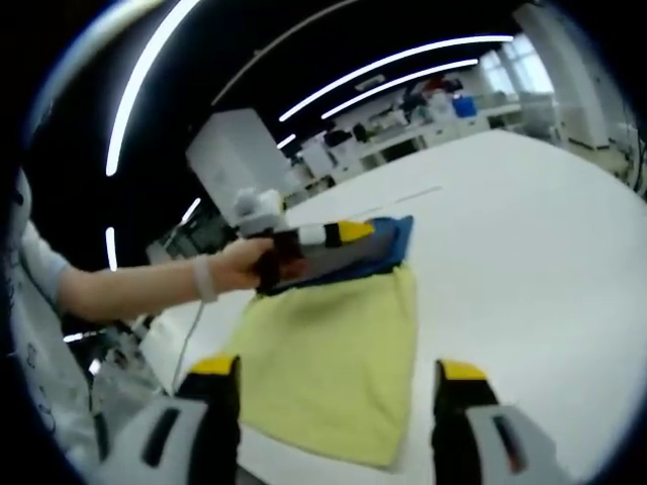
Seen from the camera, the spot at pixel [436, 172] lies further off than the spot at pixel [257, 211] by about 26.7 cm.
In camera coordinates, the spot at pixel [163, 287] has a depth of 21.7 cm.
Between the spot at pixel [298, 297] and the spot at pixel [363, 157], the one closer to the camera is the spot at pixel [298, 297].
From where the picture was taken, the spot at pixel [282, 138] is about 471.9 cm away.
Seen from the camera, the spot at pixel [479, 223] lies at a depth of 26.5 cm.
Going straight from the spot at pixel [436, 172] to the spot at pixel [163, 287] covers 69.9 cm.
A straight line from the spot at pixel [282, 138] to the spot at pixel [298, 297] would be 555.7 cm long.
